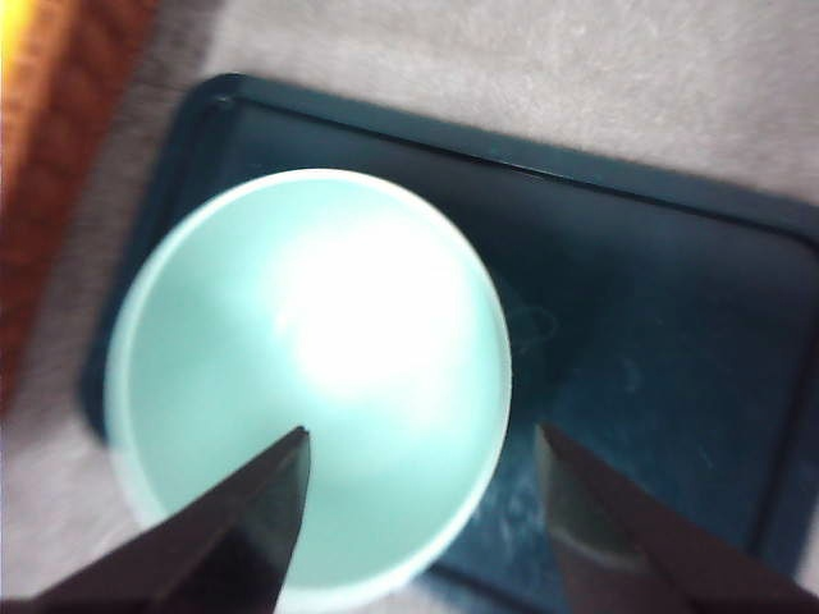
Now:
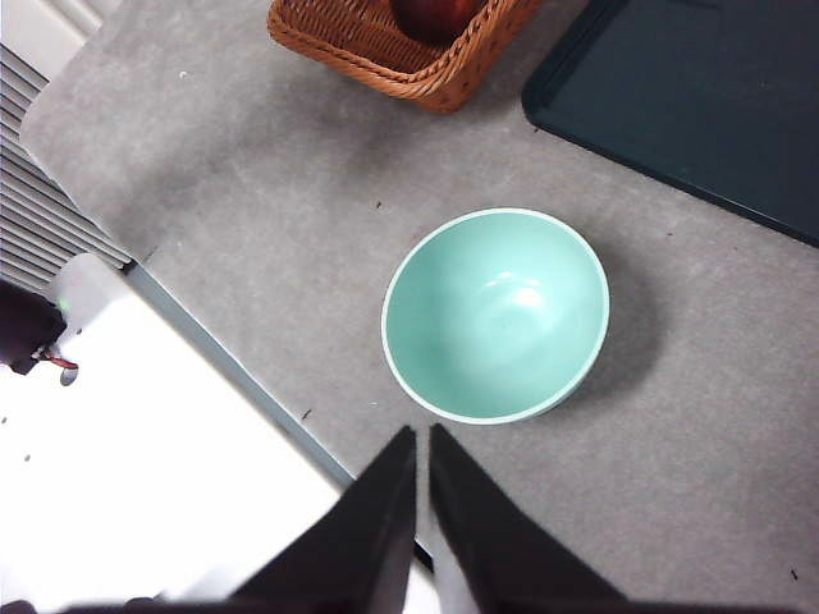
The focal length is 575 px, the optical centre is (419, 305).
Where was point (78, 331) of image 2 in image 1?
out of view
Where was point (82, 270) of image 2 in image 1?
out of view
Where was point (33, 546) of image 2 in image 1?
out of view
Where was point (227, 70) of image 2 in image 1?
out of view
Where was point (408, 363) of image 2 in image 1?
out of view
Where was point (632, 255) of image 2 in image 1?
out of view
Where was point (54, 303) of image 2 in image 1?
out of view
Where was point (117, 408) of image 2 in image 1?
out of view
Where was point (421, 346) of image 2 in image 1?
out of view
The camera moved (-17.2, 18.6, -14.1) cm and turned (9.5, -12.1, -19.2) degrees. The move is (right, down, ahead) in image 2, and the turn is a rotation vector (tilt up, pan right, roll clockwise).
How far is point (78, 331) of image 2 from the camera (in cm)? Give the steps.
In image 1: out of view, so can't triangulate
Depth by eye ~ 48.2 cm
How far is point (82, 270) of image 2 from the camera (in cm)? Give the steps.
In image 1: out of view, so can't triangulate
Depth by eye ~ 51.0 cm
